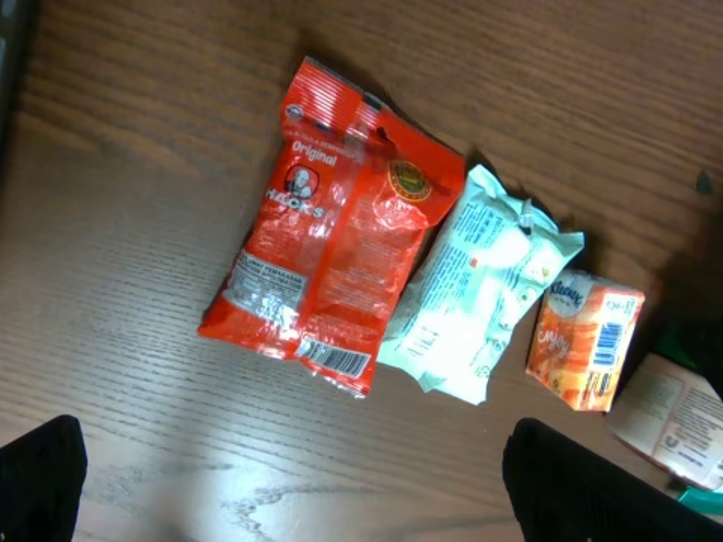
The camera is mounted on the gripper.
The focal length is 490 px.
* **the small orange box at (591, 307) lateral offset from jaws (metres):** right by 0.168
* **claw tip to the snack bag at (366, 179) distance (metres):** 0.187
* **forward TCP travel left to the small orange box (metres):** 0.165
